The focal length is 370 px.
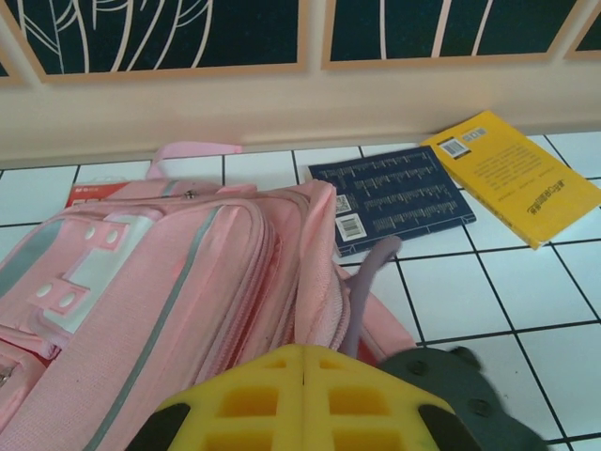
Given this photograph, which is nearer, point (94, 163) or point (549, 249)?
point (549, 249)

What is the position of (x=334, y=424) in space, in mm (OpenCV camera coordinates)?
(6, 31, 59)

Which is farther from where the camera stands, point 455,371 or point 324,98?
point 324,98

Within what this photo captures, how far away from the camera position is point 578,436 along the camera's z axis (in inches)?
13.08

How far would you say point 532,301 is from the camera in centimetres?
41.0

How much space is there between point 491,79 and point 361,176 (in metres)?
0.252

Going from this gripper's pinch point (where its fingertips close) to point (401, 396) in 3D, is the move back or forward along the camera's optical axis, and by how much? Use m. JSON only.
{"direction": "back", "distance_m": 0.027}

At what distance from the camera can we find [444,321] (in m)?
0.393

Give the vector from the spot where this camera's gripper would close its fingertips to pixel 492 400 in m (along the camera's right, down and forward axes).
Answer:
(0.075, 0.034, 0.051)

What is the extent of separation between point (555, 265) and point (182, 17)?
1.713ft

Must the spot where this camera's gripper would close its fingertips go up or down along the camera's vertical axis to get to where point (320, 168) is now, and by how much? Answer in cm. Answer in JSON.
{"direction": "up", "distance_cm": 11.2}

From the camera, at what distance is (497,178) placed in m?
0.500

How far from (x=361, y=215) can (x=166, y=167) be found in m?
0.276

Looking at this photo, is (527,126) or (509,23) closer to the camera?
(509,23)

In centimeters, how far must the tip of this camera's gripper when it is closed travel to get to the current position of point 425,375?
8.5

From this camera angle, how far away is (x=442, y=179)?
0.494m

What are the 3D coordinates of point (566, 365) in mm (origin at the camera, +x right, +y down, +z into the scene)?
(269, 139, 369)

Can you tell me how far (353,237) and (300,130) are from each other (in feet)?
0.691

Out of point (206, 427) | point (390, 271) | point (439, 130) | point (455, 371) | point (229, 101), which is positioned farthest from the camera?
point (439, 130)

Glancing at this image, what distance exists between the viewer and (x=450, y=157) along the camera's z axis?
1.718 feet

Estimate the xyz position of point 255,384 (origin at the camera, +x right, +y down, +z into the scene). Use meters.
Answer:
(-0.008, 0.030, 0.072)

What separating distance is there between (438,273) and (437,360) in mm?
287

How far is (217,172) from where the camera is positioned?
1.682ft

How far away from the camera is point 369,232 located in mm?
446

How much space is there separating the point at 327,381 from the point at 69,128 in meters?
0.567

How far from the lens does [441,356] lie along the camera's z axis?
16.0 cm

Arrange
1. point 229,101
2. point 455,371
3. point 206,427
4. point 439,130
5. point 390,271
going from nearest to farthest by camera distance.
1. point 206,427
2. point 455,371
3. point 390,271
4. point 229,101
5. point 439,130
